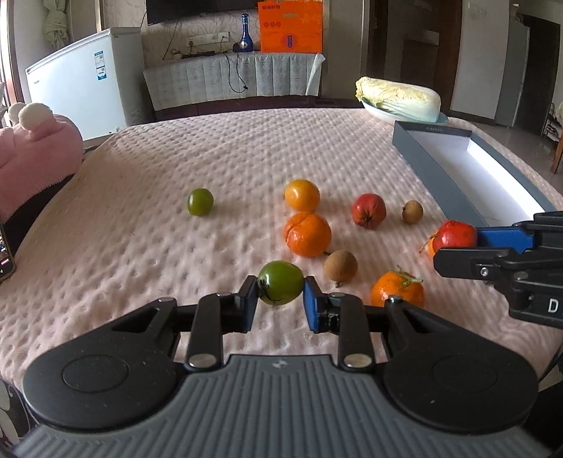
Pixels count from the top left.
Measured from the camera, is the spot at column 450, row 340 farther than the green fruit at column 280, row 283?
Nope.

Measured from the camera, is the brown fruit at column 340, row 265 farther than the spot at column 290, row 338?
Yep.

Measured from the camera, is the spot at column 398, row 100 farther than the spot at column 91, row 41?
Nope.

Measured from the camera, is the spot at column 352, row 51 farther than the spot at column 248, row 317?
Yep.

i need the depth for the spot at column 227, row 45
173.4 cm.

